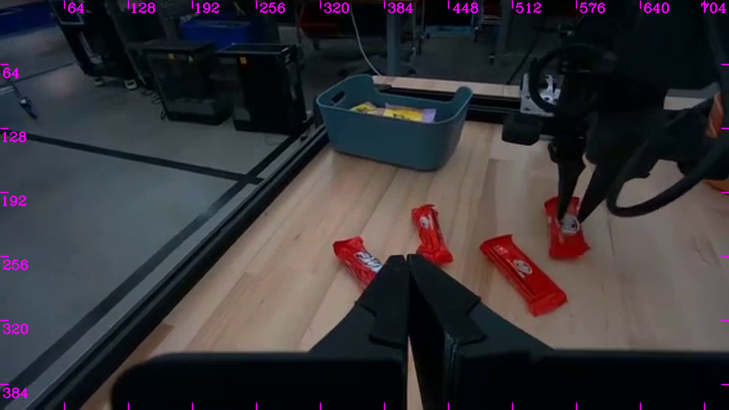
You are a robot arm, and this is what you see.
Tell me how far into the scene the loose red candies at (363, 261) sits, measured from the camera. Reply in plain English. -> The estimated depth of the loose red candies at (363, 261) from the camera is 35.6cm.
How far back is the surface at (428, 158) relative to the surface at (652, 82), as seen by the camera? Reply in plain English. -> Behind the surface at (652, 82), at a greater camera distance, sits the surface at (428, 158), by 24.0cm.
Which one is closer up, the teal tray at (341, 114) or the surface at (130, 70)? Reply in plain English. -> Weighing the teal tray at (341, 114) against the surface at (130, 70) for camera distance, the nearer is the teal tray at (341, 114).
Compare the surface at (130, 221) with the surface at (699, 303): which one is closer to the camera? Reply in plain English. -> Measured from the camera, the closer of the surface at (130, 221) and the surface at (699, 303) is the surface at (699, 303).
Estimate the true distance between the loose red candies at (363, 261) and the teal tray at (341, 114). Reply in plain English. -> The loose red candies at (363, 261) and the teal tray at (341, 114) are 23.6cm apart.
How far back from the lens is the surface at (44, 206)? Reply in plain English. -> Looking through the camera, the surface at (44, 206) is about 196.1cm away.
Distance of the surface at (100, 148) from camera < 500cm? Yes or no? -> Yes.
